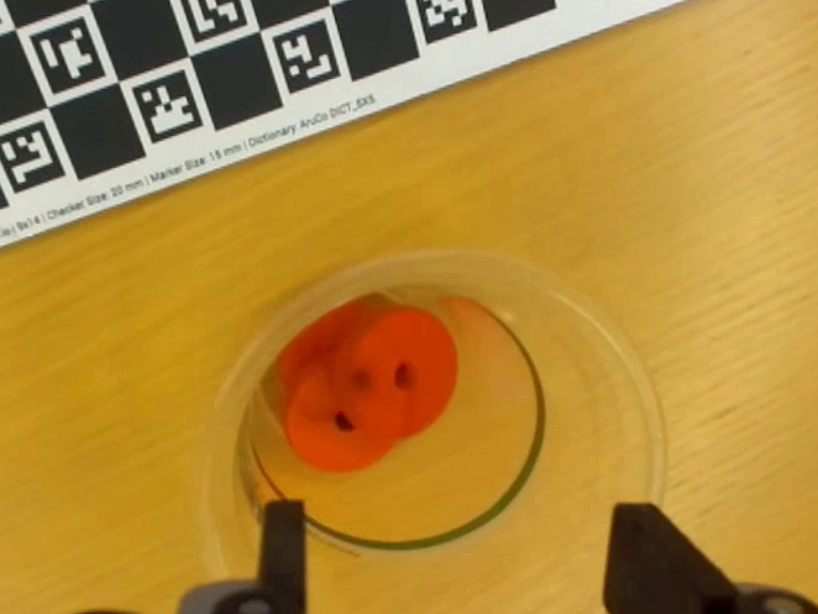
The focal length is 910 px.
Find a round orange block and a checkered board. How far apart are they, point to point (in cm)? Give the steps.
Round orange block: at (394, 367), depth ≈ 26.2 cm
Checkered board: at (42, 99), depth ≈ 24.0 cm
Difference in the image plane ≈ 11.8 cm
Depth difference = 26.2 - 24.0 = 2.2 cm
Distance = √(difference in the image plane² + depth difference²) = √(11.8² + 2.2²) = 12.0 cm
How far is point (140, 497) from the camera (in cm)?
28.6
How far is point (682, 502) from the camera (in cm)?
31.0
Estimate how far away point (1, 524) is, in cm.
28.4
